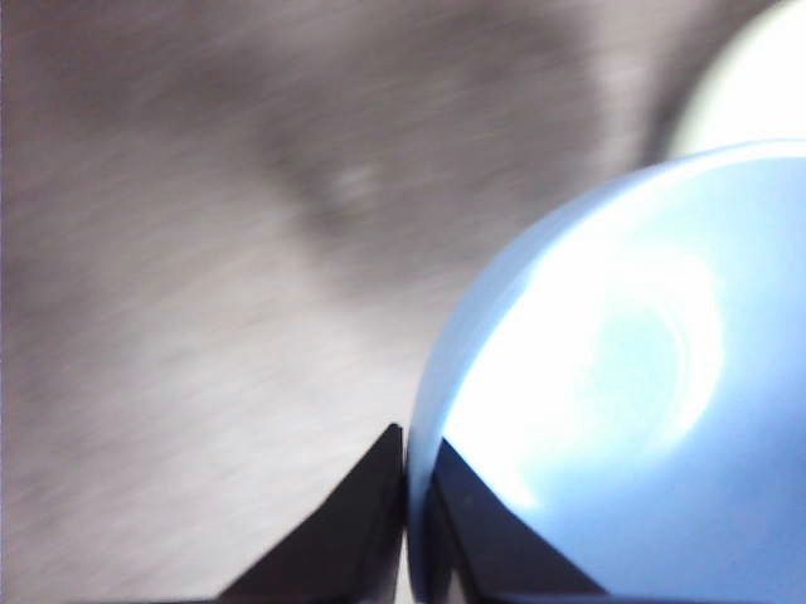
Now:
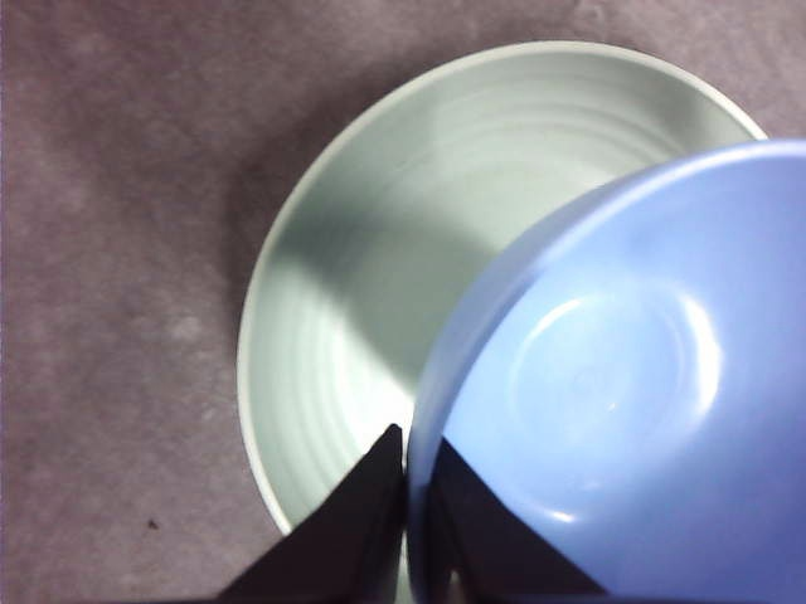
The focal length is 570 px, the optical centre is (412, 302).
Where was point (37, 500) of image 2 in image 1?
[477, 154]
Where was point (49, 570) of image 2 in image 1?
[456, 217]
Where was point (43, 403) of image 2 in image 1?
[519, 79]
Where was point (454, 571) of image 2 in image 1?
on the gripper
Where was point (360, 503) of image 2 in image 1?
on the gripper
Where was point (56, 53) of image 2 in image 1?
out of view
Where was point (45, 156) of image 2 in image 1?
out of view
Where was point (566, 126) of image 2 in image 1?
out of view
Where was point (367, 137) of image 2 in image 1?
out of view
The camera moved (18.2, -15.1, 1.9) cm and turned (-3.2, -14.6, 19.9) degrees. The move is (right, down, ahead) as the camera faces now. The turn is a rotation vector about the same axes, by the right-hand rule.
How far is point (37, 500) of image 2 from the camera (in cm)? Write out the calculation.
In image 1: (477, 154)
Lens distortion: small
Corrected for the turn = (477, 154) rotated by (3.2, 14.6, -19.9) degrees = (566, 71)
Parallax in x = 566 - 37 = 529 px
Pixels from centre = 566 - 412 = 154 px
Depth = (focal length * move right - pixels from centre * move ahead) / parallax = (570 * 18.2 - 154 * 1.9) / 529 = (10374 - 292.6) / 529 = 10081.4 / 529 = 19.1 cm
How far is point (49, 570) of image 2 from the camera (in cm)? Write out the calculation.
In image 1: (456, 217)
Lens distortion: small
Corrected for the turn = (456, 217) rotated by (3.2, 14.6, -19.9) degrees = (567, 143)
Parallax in x = 567 - 49 = 518 px
Pixels from centre = 567 - 412 = 155 px
Depth = (focal length * move right - pixels from centre * move ahead) / parallax = (570 * 18.2 - 155 * 1.9) / 518 = (10374 - 294.5) / 518 = 10079.5 / 518 = 19.5 cm
